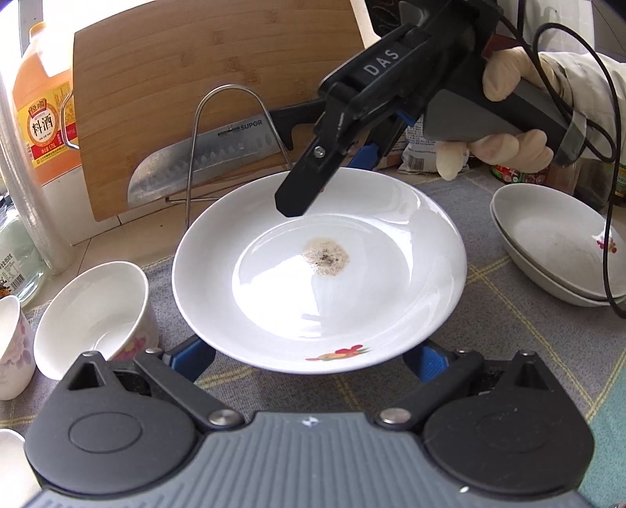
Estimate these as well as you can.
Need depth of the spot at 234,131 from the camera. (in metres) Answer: ~0.27 m
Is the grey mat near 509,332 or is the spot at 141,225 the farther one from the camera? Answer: The spot at 141,225
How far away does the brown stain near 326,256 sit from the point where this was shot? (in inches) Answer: ~8 in
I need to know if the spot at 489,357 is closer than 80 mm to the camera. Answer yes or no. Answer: No
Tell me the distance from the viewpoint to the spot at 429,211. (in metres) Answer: ~0.17 m
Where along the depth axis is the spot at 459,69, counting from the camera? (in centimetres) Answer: ~12 cm
